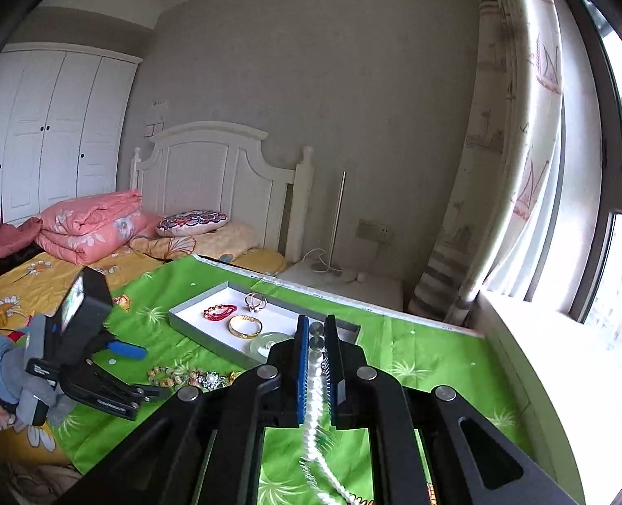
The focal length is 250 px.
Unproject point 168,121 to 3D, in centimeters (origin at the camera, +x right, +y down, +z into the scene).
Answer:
(-105.3, -97.5, 147.3)

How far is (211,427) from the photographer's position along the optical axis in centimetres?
5.9

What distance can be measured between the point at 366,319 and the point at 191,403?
48.5 centimetres

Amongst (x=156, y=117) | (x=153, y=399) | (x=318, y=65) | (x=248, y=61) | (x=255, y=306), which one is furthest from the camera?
(x=156, y=117)

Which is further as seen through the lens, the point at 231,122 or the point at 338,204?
the point at 231,122

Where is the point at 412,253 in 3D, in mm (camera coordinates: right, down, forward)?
(480, 1, 1138)

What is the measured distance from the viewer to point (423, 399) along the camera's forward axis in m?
0.067

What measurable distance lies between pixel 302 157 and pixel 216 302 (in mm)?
953

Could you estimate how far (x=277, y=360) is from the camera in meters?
0.088

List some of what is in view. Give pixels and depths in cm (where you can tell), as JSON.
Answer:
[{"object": "green cloth", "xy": [415, 351], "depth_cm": 41.5}, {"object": "pearl necklace", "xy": [313, 404]}]

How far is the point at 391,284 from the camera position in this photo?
112.0 cm

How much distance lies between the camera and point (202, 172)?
1.391 metres

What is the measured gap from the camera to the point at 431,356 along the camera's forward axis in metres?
0.401

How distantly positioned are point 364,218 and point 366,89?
2.157ft

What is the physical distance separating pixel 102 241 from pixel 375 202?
1320 millimetres

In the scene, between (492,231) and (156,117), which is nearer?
(492,231)

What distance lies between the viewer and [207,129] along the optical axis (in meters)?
1.314

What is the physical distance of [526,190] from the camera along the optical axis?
43.4 centimetres
